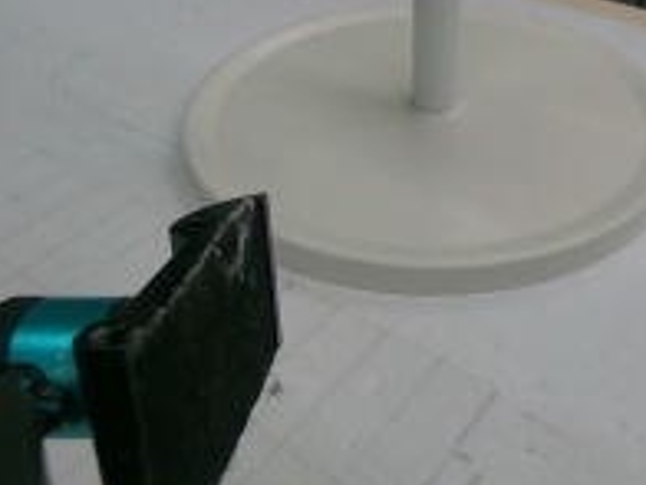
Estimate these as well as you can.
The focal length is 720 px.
Q1. Need depth of the spot at pixel (598, 74) from the camera. I need it in millimetres. A rough figure will do.
A1. 313

Q2. I want to know how far the spot at pixel (156, 480) is from the spot at pixel (377, 34). I need it in millimetres. A rough figure will do.
A2. 312

Q3. For the spot at pixel (377, 34) and the spot at pixel (156, 480), which is farther from the camera?
A3. spot at pixel (377, 34)

Q4. Which of the two, the spot at pixel (397, 377) or the spot at pixel (84, 113), is further from the camera?
A4. spot at pixel (84, 113)

